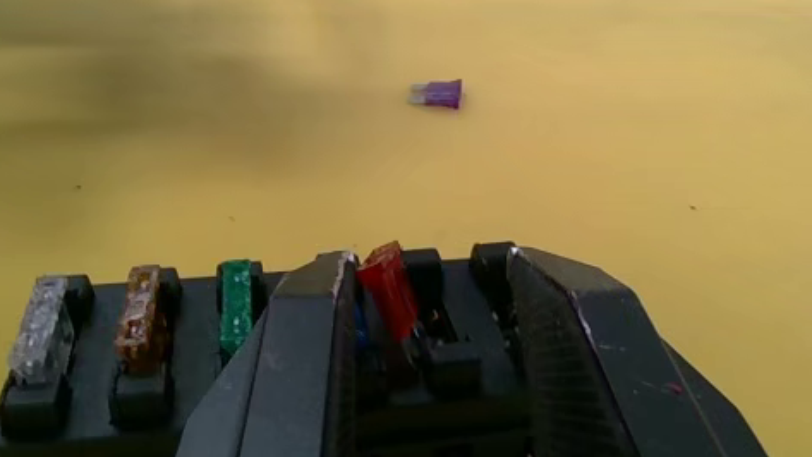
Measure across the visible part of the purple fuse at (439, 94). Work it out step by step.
Physical size ≈ 1.9 cm
Endpoints: (409, 94), (462, 94)
Apparent size = 462 − 409 = 53 px
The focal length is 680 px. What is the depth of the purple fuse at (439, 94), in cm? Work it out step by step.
Depth = focal length × physical size ÷ apparent size = 680 × 1.9 ÷ 53 = 24.4 cm
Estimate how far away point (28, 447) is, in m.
0.094
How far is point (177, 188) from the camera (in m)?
0.182
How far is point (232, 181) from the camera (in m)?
0.185
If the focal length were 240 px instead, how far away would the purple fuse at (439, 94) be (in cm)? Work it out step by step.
Depth = focal length × physical size ÷ apparent size = 240 × 1.9 ÷ 53 = 8.6 cm
